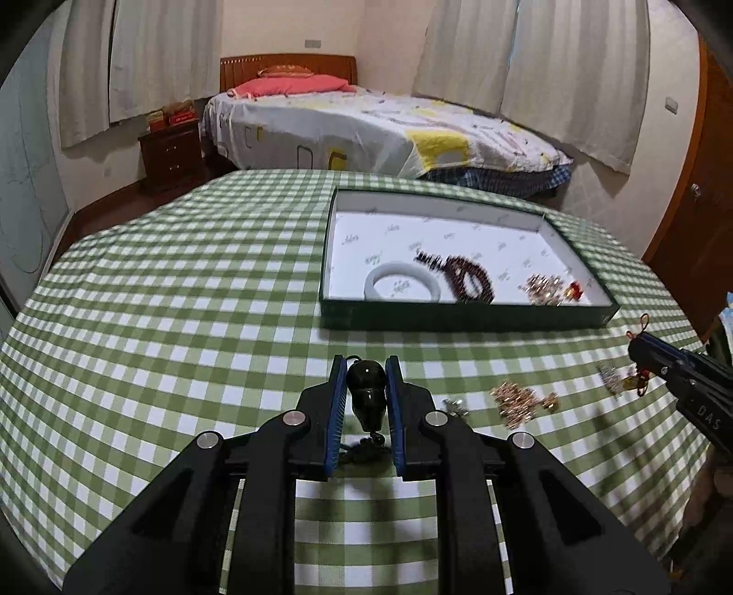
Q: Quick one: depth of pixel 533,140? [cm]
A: I'd estimate 116.2 centimetres.
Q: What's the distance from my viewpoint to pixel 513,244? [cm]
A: Around 35.3 centimetres.
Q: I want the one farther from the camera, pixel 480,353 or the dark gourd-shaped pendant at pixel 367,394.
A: Pixel 480,353 is the more distant one.
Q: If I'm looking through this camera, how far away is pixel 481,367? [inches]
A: Looks like 8.2 inches.
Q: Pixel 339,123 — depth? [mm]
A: Close to 645 millimetres.
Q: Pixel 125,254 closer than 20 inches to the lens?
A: Yes.
